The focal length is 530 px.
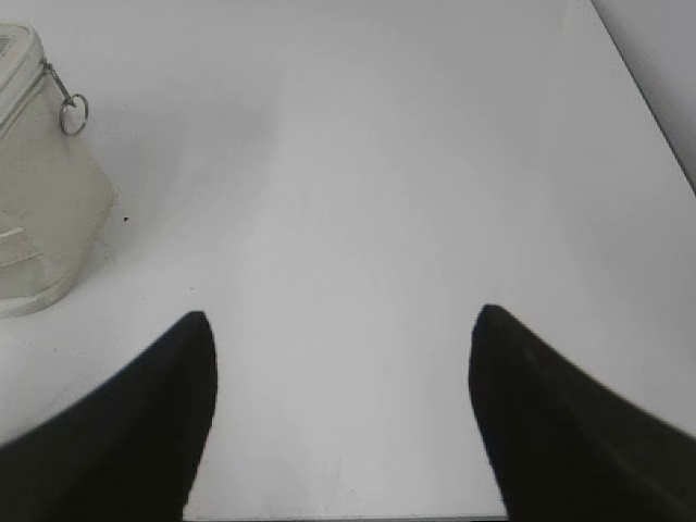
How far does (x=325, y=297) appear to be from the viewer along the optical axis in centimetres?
37.7

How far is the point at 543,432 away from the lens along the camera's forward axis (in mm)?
85

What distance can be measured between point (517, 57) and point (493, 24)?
5.9 cm

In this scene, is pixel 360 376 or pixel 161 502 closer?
pixel 161 502

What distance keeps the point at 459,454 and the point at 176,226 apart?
0.261 meters

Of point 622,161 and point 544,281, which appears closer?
point 544,281

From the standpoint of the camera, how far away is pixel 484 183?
44.0cm

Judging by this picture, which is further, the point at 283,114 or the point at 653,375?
the point at 283,114

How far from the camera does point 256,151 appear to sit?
463mm

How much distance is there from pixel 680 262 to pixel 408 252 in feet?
0.649

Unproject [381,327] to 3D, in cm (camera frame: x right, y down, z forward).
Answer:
(2.1, 5.9, 36.3)

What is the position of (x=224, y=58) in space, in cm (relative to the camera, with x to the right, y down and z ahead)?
(-12.7, -18.5, 54.1)

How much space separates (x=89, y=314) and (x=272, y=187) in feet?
0.539

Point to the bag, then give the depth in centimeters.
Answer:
[42,207], 33.4 centimeters

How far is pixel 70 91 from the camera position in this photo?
1.673 feet

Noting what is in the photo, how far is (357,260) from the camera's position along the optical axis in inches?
15.56

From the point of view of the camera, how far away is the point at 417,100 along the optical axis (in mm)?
502

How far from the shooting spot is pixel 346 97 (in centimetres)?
50.6
